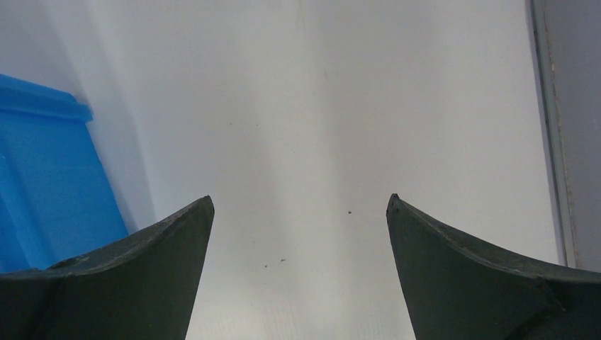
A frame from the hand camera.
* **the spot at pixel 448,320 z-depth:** 0.09 meters
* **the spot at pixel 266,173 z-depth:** 0.30 meters
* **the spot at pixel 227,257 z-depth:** 0.31 meters
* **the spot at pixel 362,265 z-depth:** 0.31 meters
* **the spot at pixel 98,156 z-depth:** 0.29 meters
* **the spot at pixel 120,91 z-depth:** 0.29 meters
